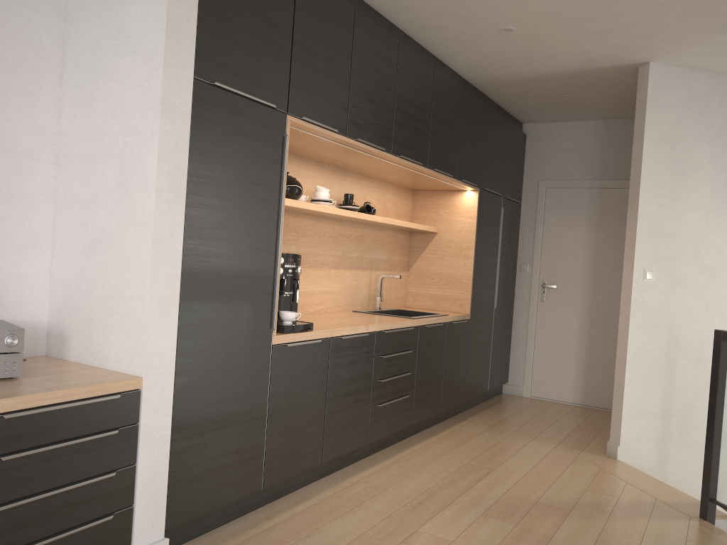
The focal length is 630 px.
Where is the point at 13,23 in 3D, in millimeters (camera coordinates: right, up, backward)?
(-1347, 956, -2420)

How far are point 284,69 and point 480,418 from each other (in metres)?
3.40

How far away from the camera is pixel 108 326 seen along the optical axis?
243 centimetres

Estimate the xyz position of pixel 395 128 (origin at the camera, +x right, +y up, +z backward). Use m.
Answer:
(0.19, 0.89, -3.88)

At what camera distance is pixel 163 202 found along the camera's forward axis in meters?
2.35

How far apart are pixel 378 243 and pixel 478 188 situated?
0.96 meters

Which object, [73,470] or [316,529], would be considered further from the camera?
[316,529]

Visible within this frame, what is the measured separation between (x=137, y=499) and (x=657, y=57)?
400cm

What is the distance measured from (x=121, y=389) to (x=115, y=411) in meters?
0.08

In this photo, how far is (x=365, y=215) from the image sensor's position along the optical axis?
4.30 metres

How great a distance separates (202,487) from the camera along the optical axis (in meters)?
2.64

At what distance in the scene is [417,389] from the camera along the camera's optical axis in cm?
443

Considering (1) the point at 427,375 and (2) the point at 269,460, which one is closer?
(2) the point at 269,460

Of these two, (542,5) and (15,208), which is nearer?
(15,208)

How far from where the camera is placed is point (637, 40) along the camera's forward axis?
3.86 metres

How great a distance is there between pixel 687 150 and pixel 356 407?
113 inches

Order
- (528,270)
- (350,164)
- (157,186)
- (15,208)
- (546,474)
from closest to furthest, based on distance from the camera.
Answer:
1. (157,186)
2. (15,208)
3. (546,474)
4. (350,164)
5. (528,270)

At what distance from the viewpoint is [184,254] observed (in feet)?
8.09

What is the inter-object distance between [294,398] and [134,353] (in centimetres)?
102

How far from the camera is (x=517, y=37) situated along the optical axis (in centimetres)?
396

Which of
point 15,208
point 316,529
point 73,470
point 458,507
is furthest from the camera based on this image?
point 458,507

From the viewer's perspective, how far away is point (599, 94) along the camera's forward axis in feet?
16.7

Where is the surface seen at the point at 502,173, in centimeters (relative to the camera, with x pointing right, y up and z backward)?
(125, 89, -569)
